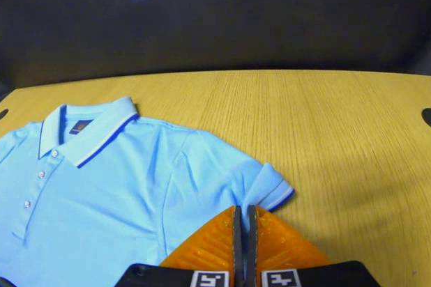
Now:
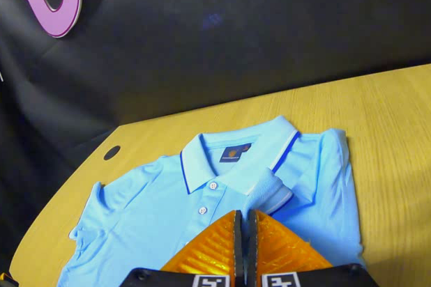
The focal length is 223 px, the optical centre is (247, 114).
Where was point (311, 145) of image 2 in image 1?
[143, 129]
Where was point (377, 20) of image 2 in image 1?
[247, 15]
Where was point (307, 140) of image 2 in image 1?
[141, 123]
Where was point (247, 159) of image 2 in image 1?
[85, 133]
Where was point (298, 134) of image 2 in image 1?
[135, 116]
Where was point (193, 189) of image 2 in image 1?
[42, 155]
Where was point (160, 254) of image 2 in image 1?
[15, 209]
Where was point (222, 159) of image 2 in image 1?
[71, 130]
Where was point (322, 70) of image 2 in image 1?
[182, 58]
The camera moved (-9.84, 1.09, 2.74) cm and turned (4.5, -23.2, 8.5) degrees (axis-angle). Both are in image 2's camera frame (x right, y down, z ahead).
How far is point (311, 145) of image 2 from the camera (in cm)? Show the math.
Same point in image 1: (143, 129)
Lens distortion: too large to triangulate
Estimated depth ≈ 25.5 cm
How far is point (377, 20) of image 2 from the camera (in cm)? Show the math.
Same point in image 1: (247, 15)
Lens distortion: too large to triangulate
Estimated depth ≈ 27.0 cm
